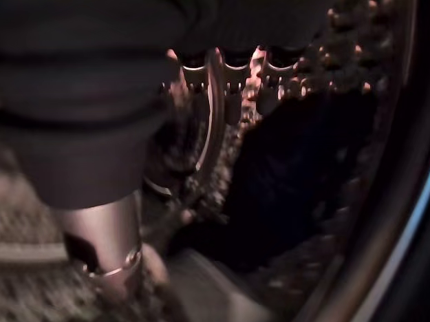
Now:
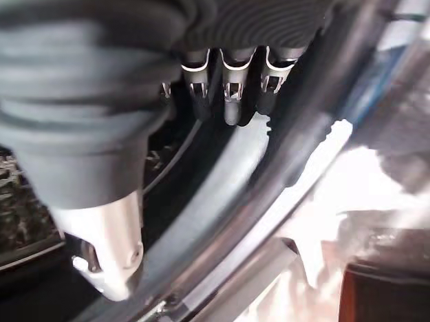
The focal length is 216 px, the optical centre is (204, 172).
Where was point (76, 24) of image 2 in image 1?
moved
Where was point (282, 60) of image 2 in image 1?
on the gripper
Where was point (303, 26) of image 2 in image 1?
on the gripper
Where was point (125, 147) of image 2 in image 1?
on the gripper
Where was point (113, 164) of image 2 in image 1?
on the gripper
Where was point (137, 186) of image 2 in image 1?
on the gripper
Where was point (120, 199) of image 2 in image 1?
on the gripper
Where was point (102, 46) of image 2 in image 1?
on the gripper
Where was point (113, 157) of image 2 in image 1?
on the gripper
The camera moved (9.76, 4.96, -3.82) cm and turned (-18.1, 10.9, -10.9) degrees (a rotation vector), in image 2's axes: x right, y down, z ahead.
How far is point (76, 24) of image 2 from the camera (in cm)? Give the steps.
Match in image 1: it moved, so can't triangulate
Depth ~ 4.1 cm
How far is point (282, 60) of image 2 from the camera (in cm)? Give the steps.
Match in image 1: it moves with the camera, so can't triangulate
Depth ~ 10.3 cm
